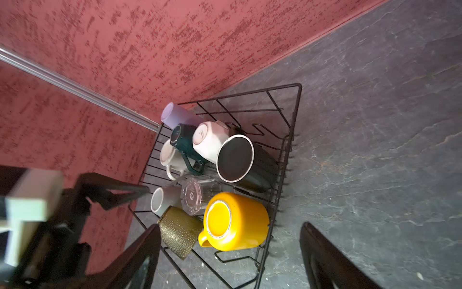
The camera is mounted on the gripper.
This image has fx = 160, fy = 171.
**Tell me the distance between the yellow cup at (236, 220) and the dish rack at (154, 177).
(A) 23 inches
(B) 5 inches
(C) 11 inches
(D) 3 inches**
A

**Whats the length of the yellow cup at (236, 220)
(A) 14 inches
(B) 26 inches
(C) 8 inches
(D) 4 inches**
D

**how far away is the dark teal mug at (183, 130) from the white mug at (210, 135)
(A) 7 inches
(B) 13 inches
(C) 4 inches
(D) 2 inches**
C

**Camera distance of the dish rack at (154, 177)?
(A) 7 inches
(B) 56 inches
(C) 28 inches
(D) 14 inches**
C

